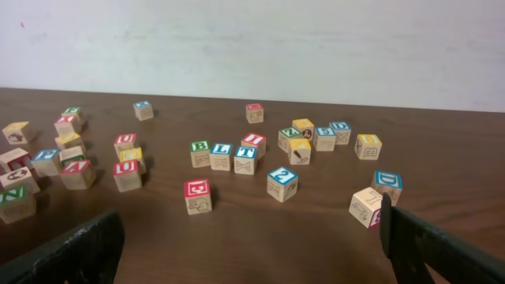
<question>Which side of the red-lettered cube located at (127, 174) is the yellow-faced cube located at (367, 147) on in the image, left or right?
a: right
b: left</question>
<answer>a</answer>
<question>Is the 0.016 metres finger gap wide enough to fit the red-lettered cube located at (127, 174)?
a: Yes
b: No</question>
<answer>b</answer>
